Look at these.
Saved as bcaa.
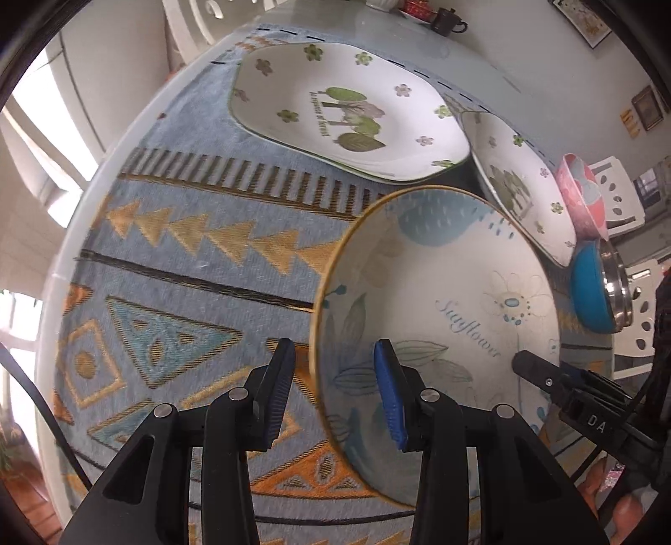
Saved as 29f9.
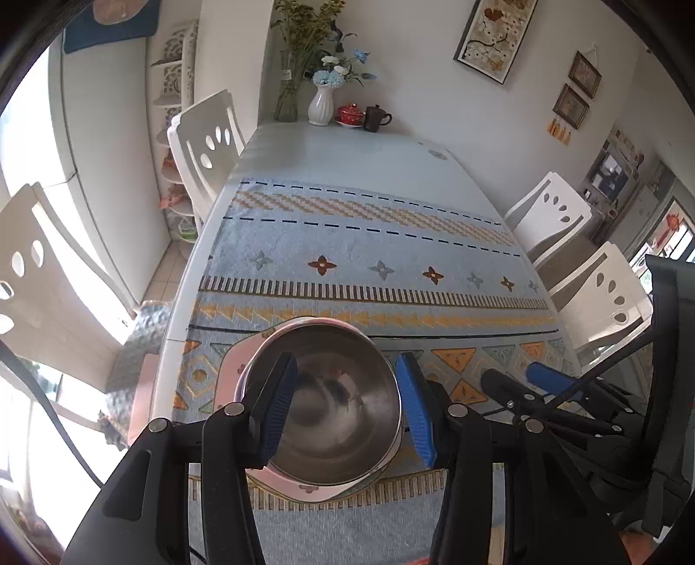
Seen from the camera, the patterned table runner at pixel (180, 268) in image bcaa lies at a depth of 0.12 m.
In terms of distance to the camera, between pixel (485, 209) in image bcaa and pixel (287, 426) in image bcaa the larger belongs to pixel (485, 209) in image bcaa.
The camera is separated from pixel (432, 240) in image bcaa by 0.16 m.
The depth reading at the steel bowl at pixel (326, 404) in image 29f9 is 0.20 m.
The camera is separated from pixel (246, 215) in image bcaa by 0.14 m.
